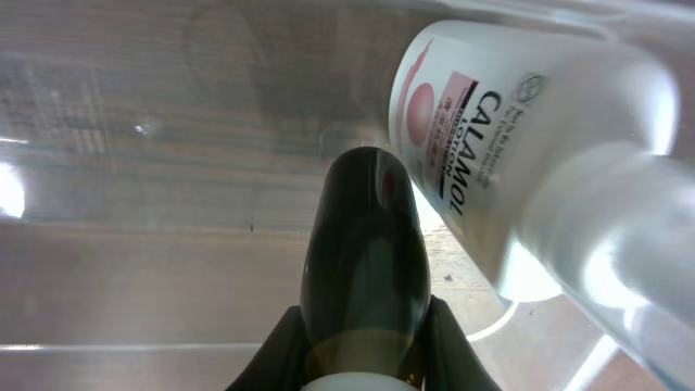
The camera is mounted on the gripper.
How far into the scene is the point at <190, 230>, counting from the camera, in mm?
Approx. 184 mm
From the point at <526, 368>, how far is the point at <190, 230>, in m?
Approx. 0.277 m
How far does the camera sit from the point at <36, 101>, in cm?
Approx. 14.5 cm
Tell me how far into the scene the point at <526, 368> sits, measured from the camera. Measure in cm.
Approx. 28.3 cm
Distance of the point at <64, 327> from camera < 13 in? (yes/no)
Yes
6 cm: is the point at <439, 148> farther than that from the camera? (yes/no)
Yes
